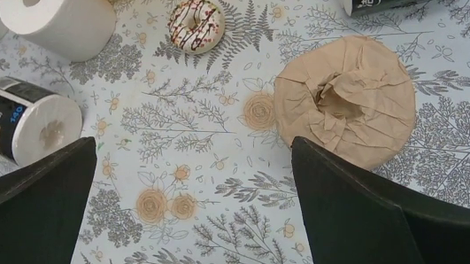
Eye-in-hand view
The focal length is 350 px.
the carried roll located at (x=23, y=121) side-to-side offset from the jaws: Left: 19.2 centimeters
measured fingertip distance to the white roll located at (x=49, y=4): 34.0 centimeters
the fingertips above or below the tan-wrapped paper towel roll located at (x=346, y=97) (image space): Below
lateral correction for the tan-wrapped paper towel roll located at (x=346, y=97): Right: 11.5 centimeters
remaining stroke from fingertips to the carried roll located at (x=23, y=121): 14.9 centimeters
